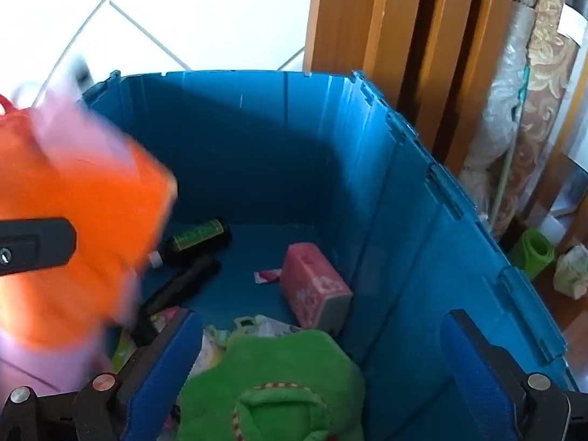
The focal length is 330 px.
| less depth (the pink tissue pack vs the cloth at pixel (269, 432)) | the cloth |
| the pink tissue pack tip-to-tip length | 12.7 cm |
